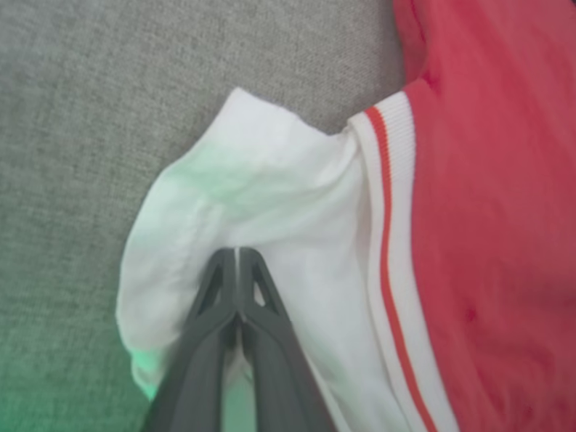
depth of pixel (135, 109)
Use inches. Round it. about 3 inches
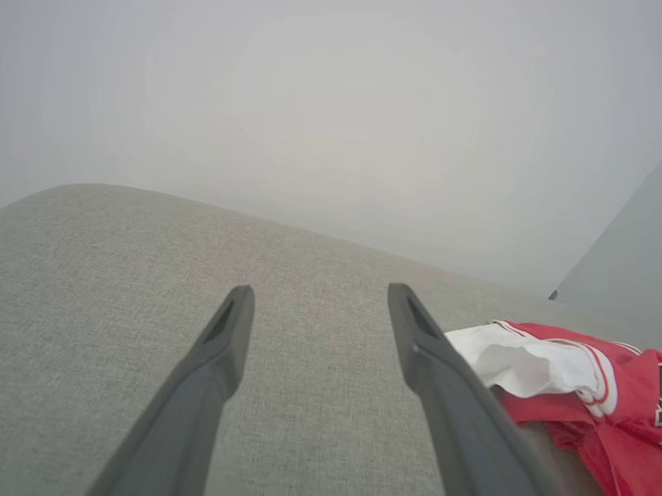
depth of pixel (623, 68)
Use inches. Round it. about 19 inches
